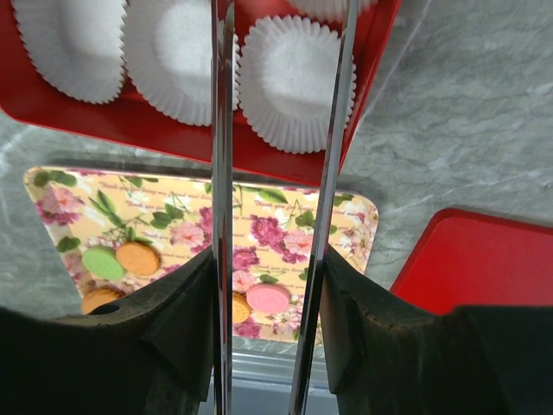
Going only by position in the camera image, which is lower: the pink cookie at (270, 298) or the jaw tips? The pink cookie at (270, 298).
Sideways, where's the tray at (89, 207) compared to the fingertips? Left by 17 cm.
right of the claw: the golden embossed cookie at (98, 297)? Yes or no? No.
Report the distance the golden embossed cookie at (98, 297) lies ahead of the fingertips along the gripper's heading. About 7 cm.
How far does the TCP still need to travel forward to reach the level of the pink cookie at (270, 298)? About 7 cm.
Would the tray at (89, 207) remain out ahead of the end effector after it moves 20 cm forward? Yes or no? No.
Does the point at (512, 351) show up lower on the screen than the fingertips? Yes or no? Yes.
